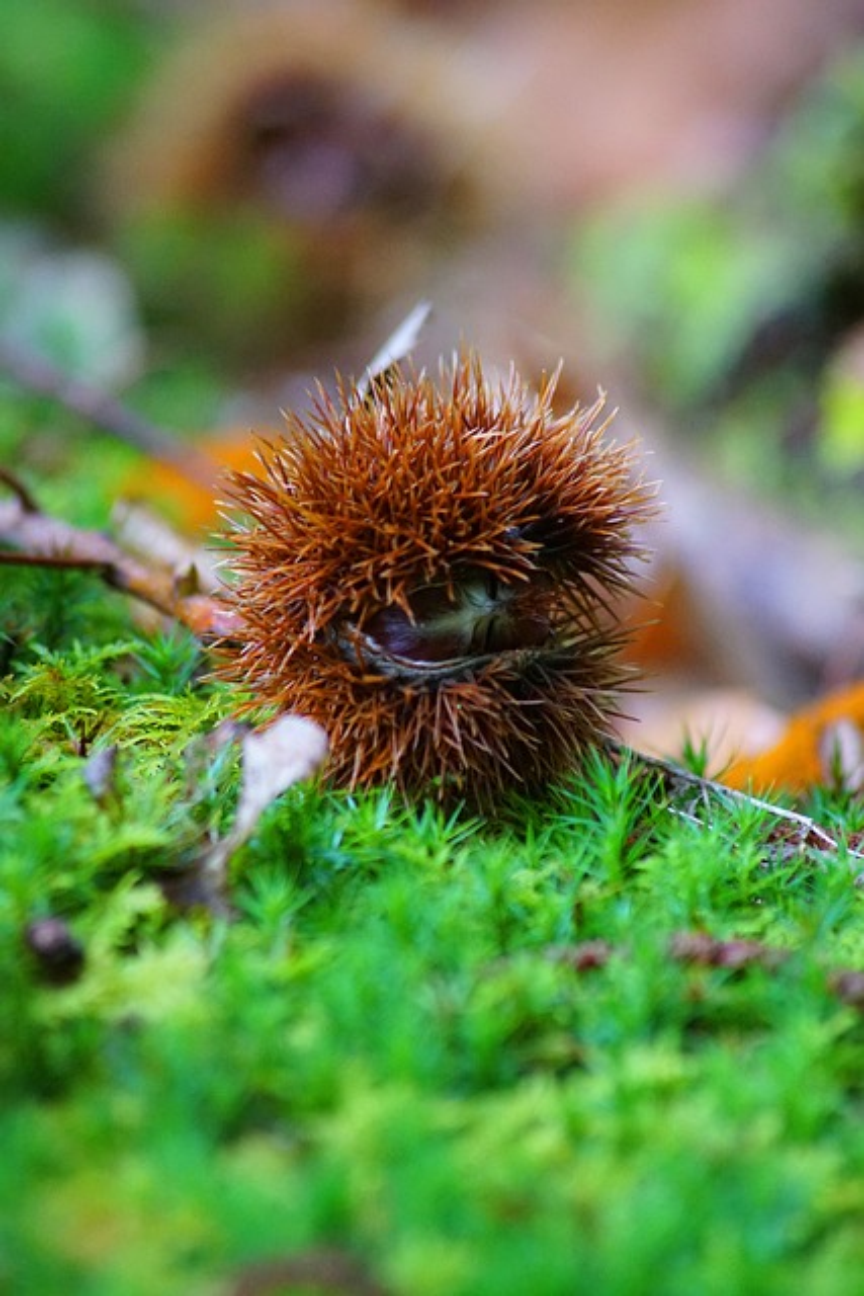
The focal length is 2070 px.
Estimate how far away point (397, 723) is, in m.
0.293
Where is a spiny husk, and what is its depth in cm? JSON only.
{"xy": [438, 533], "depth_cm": 29.2}
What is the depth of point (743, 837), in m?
0.294
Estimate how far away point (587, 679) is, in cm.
31.1
